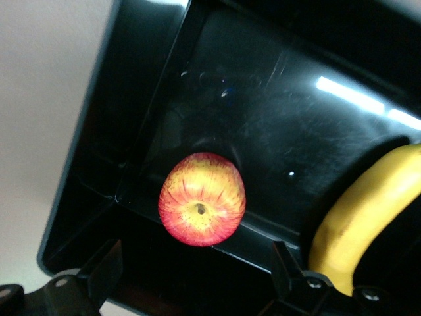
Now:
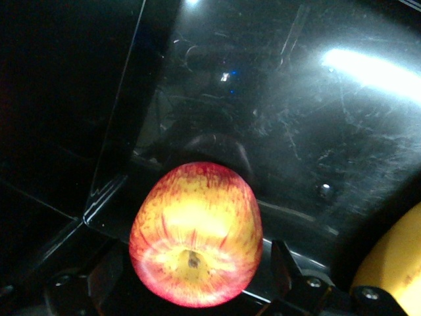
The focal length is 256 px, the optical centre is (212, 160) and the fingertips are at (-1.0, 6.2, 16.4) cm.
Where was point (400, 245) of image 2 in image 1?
[338, 211]
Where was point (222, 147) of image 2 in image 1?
[219, 144]
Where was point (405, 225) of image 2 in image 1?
[342, 198]
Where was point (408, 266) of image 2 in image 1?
[341, 223]
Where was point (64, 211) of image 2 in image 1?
[101, 192]
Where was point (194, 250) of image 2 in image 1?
[201, 202]
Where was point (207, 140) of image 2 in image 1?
[209, 140]
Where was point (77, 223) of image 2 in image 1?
[110, 200]
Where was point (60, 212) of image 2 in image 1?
[98, 193]
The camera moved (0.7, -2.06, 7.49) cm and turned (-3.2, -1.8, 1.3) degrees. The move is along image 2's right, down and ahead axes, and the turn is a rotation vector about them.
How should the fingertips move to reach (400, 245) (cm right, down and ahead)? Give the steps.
In image 1: (338, 211)
Lens distortion: small
Without the rotation = (338, 211) rotated by (3.2, 1.8, -1.3) degrees = (348, 194)
Parallax in x = 348 − 400 = -52 px
Pixels from centre = 348 − 212 = 136 px
Depth = (focal length × move right − pixels from centre × move ahead) / parallax = (256 × 0.7 − 136 × 7.49) / (-52) = (179.2 − 1018.64) / (-52) = -839.44 / (-52) = 16.1 cm
Right of the camera ≈ 12.0 cm
Down from the camera ≈ 5.4 cm
From the fingertips = (right, down, depth) − fingertips = (12.0, 5.4, 16.1) − (-1.0, 6.2, 16.4) = (13.0, -0.8, -0.3) cm
Would closing now pinch that exact spot? no
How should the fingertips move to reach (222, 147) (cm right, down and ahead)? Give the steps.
In image 1: (219, 144)
Lens distortion: small
Without the rotation = (219, 144) rotated by (3.2, 1.8, -1.3) degrees = (227, 129)
Parallax in y = 129 − 147 = -18 px
Pixels from centre = 129 − 160 = -31 px
Depth = (focal length × move down − pixels from centre × move ahead) / parallax = (256 × (-2.06) − (-31) × 7.49) / (-18) = (-527.36 − (-232.19)) / (-18) = -295.17 / (-18) = 16.4 cm
Right of the camera = (x − centre x) × depth / focal length = (222 − 212) × 16.4 / 256 = 0.6 cm
Down from the camera = (y − centre y) × depth / focal length = (147 − 160) × 16.4 / 256 = -0.8 cm
From the fingertips = (right, down, depth) − fingertips = (0.6, -0.8, 16.4) − (-1.0, 6.2, 16.4) = (1.6, -7.0, 0.0) cm
Would closing now pinch that exact spot? no
